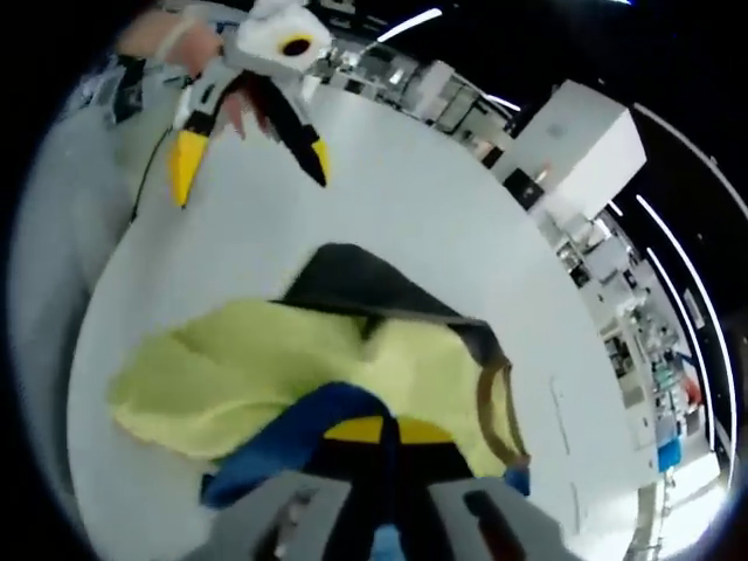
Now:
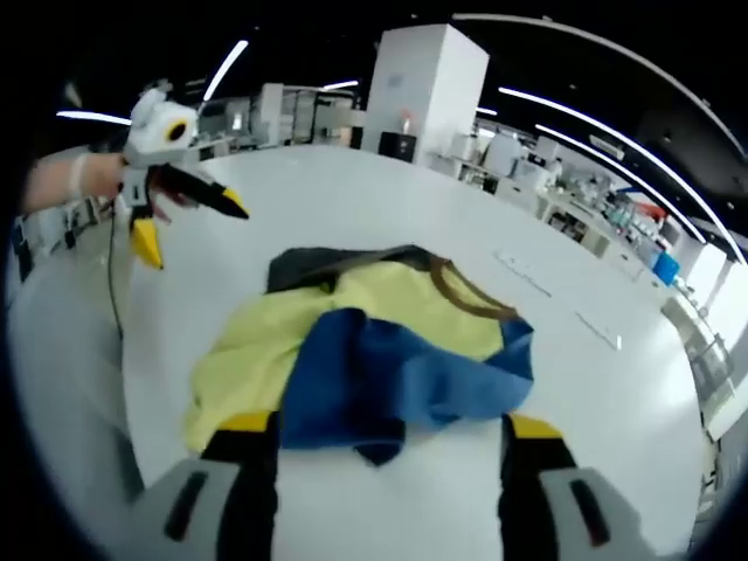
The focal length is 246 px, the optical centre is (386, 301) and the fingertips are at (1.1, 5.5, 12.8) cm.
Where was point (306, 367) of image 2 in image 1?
[268, 445]
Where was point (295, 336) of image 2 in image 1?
[281, 389]
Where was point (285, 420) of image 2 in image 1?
[208, 494]
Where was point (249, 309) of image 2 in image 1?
[250, 311]
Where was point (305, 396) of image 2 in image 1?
[243, 480]
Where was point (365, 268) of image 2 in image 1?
[420, 327]
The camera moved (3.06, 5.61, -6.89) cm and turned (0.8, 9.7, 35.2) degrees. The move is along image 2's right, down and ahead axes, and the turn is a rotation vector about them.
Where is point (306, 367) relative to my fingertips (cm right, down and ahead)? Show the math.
Same point in image 1: (268, 445)
Lens distortion: too large to triangulate
Depth by eye ≈ 15.5 cm
Right of the camera ≈ -5.3 cm
Down from the camera ≈ 4.4 cm
From the fingertips = (right, down, depth) − fingertips = (-5.3, 4.4, 15.5) − (1.1, 5.5, 12.8) = (-6.4, -1.1, 2.7) cm
Between the fingers? no
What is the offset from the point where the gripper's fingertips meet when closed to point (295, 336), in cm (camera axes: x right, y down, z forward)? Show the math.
Same point in image 1: (281, 389)
Lens distortion: too large to triangulate
Depth by eye ≈ 17.5 cm
Right of the camera ≈ -6.9 cm
Down from the camera ≈ 2.6 cm
From the fingertips = (right, down, depth) − fingertips = (-6.9, 2.6, 17.5) − (1.1, 5.5, 12.8) = (-8.0, -2.9, 4.7) cm
Between the fingers? no
